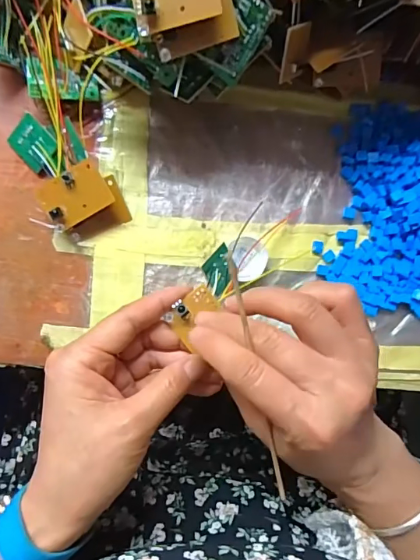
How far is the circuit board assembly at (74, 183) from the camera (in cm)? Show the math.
Opposite edges: (29, 113), (92, 233)
True span ≈ 8.9 cm
Apparent span = √((92 - 29)² + (233 - 113)²) = 136 px
Focal length ≈ 450 px
Depth = focal length × true span / apparent span = 450 × 8.9 / 136 = 29.4 cm
